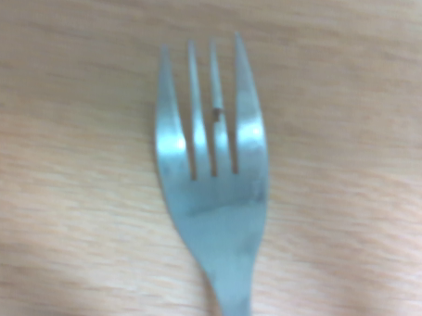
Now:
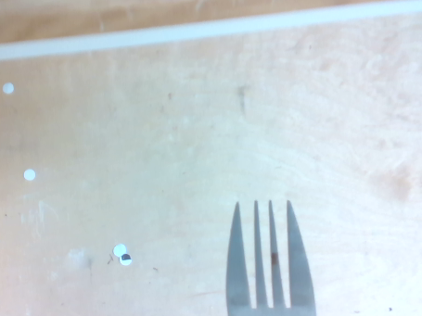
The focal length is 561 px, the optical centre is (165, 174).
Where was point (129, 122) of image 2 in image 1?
out of view
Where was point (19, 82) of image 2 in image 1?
out of view
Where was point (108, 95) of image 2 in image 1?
out of view
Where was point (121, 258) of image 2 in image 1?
out of view
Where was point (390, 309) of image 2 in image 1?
out of view
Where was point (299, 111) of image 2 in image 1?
out of view
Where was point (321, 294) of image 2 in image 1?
out of view
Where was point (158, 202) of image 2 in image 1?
out of view
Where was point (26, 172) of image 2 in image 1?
out of view
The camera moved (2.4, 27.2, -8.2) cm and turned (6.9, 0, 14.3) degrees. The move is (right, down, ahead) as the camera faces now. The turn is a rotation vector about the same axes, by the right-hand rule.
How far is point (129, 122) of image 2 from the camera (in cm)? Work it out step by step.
Same point in image 1: out of view, so can't triangulate
Depth ≈ 39.8 cm
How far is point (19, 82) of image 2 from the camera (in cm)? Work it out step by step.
Same point in image 1: out of view, so can't triangulate
Depth ≈ 40.3 cm
